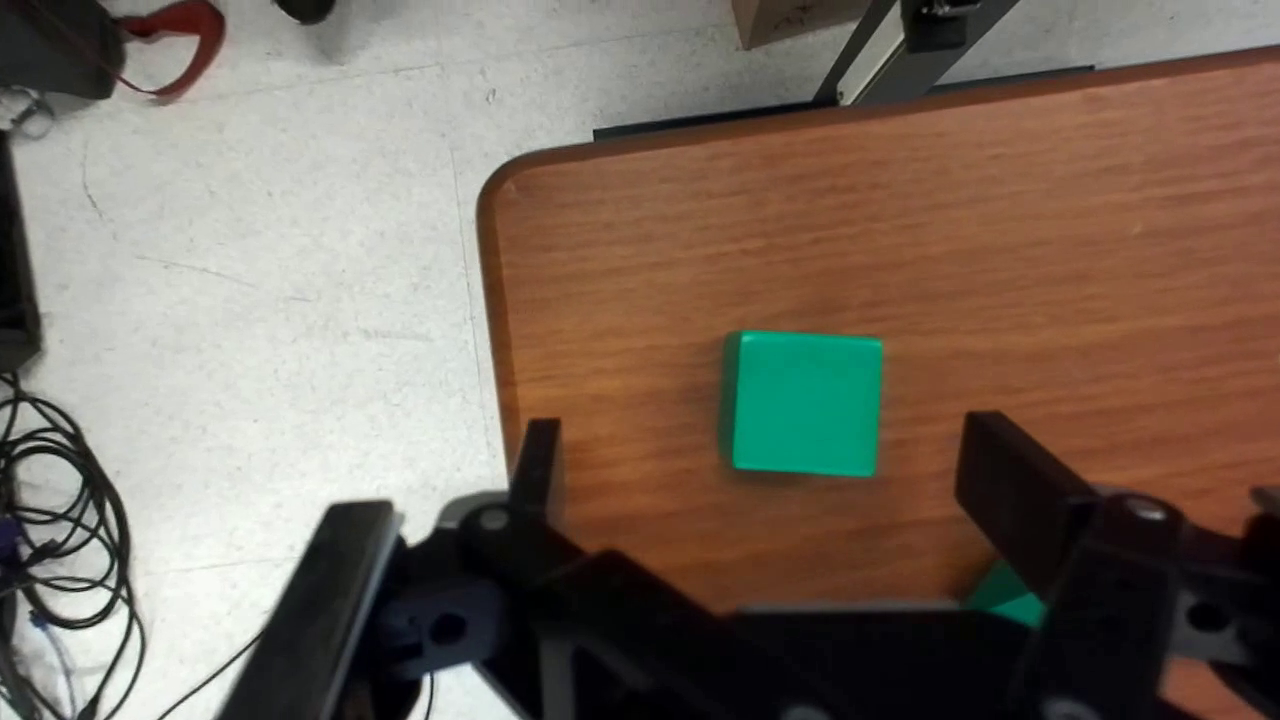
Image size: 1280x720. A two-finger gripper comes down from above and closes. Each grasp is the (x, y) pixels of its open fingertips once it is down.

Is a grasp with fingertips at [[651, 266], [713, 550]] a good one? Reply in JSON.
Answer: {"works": false, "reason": "slips"}

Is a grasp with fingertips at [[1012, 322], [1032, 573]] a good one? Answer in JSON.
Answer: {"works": false, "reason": "misses"}

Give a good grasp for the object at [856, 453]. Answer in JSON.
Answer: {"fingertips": [[683, 394], [900, 402]]}

